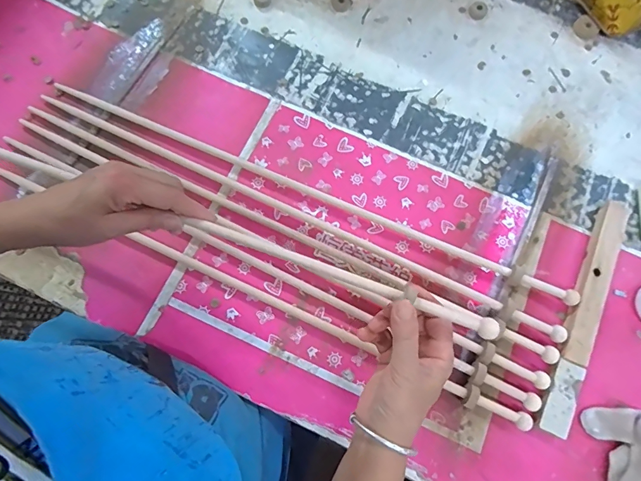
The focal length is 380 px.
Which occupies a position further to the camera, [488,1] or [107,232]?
[488,1]

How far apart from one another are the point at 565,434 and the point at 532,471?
0.054 m

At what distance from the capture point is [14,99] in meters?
0.497

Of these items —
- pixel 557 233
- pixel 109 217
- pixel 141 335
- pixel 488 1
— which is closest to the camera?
pixel 109 217

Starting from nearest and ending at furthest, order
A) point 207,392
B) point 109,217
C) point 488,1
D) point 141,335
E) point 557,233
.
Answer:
point 109,217 → point 207,392 → point 141,335 → point 557,233 → point 488,1

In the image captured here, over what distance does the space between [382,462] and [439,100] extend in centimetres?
44.9

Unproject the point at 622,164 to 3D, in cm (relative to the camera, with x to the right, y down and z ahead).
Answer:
(40.5, -10.2, 51.2)

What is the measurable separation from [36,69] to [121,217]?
0.332m

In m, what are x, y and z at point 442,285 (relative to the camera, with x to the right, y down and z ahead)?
(0.147, 0.055, 0.460)

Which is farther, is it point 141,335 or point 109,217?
point 141,335

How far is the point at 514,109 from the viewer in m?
0.530

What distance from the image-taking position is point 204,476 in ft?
0.853

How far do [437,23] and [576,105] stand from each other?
0.227 m

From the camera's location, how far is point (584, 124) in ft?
1.718

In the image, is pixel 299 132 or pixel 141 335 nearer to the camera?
pixel 141 335

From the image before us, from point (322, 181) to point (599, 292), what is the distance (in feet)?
1.165

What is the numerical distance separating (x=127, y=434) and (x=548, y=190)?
52.6 cm

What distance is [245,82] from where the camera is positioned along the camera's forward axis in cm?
51.9

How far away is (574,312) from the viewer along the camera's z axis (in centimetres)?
44.7

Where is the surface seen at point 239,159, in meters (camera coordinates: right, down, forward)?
(-0.104, -0.104, 0.492)

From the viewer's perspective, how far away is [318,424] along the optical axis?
41.8 cm

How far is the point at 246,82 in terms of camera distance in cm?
51.9

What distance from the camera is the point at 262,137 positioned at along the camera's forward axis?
1.652ft
